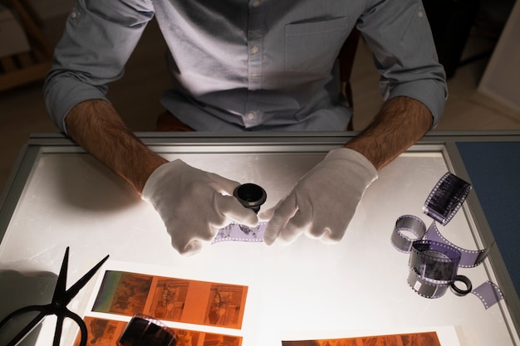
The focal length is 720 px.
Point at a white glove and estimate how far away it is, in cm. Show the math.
Position in the image: (193, 204)
Endpoints: (146, 182), (253, 226)
Span in pixels = sqrt((253 - 146)^2 + (226 - 182)^2) = 116 px
Real span: about 16.2 cm
Depth = focal length * real span / span in pixels = 720 * 16.2 / 116 = 100.6 cm
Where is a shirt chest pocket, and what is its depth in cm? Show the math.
Position in the image: (314, 45)
Endpoints: (285, 61), (347, 25)
Span in pixels = sqrt((347 - 285)^2 + (61 - 25)^2) = 72 px
Real span: about 12.2 cm
Depth = focal length * real span / span in pixels = 720 * 12.2 / 72 = 122.0 cm
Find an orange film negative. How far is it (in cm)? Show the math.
Position in the image: (172, 299)
Endpoints: (99, 290), (243, 307)
Span in pixels = sqrt((243 - 99)^2 + (307 - 290)^2) = 145 px
Real span: about 19.4 cm
Depth = focal length * real span / span in pixels = 720 * 19.4 / 145 = 96.3 cm
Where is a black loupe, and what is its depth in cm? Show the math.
Position in the image: (250, 196)
Endpoints: (235, 188), (264, 202)
Span in pixels = sqrt((264 - 235)^2 + (202 - 188)^2) = 32 px
Real span: about 4.5 cm
Depth = focal length * real span / span in pixels = 720 * 4.5 / 32 = 101.2 cm
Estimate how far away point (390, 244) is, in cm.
102.7
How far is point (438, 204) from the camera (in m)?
1.06
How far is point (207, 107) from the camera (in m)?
1.34
